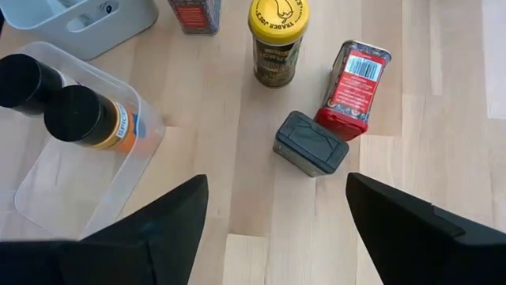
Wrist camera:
Query: Tell me the name of whichever is farther from the gripper's fingertips, the red box @ (353,79) or the black box @ (311,144).
Result: the red box
Query: Horizontally in the image, is the red box @ (353,79) on the left or the right of the yellow-lidded jar?
Result: right
Query: With the yellow-lidded jar as the reference, is the red box @ (353,79) down or up on screen?
Result: down
